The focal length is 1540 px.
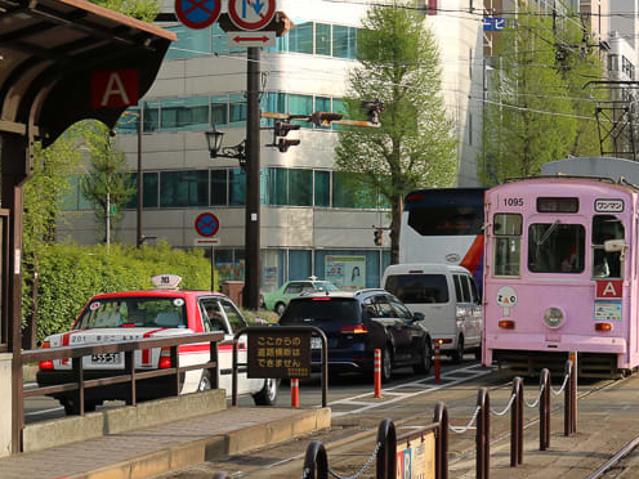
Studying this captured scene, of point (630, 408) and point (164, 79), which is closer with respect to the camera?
point (630, 408)

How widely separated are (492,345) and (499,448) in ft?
30.0

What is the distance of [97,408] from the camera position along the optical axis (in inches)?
830

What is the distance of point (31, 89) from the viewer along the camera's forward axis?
50.8 feet

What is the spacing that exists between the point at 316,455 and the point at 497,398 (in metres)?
15.1

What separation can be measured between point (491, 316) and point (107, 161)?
1689 inches

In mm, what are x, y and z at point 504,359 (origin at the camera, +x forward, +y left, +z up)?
(26567, -3206, -2093)

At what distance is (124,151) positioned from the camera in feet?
233

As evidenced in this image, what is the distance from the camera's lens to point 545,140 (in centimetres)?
6947

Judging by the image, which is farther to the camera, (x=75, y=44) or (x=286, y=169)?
(x=286, y=169)

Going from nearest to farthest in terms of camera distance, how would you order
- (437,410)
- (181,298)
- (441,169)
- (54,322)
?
1. (437,410)
2. (181,298)
3. (54,322)
4. (441,169)

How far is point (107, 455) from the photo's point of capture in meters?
15.2

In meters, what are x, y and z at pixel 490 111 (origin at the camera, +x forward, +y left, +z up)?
(73.75, -8.24, 6.20)

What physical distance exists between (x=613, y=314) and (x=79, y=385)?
11.8m

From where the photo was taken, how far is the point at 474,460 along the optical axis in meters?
16.1

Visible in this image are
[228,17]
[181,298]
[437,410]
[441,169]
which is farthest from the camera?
[441,169]

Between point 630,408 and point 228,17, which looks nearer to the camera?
point 630,408

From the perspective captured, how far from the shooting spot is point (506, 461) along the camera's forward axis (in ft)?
53.2

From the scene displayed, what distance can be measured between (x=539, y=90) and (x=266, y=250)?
14.5 meters

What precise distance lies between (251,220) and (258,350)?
16.2 meters

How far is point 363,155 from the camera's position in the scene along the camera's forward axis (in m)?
62.2

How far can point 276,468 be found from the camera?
15.7m

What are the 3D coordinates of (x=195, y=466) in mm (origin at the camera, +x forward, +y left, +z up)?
(15929, 1252, -2311)
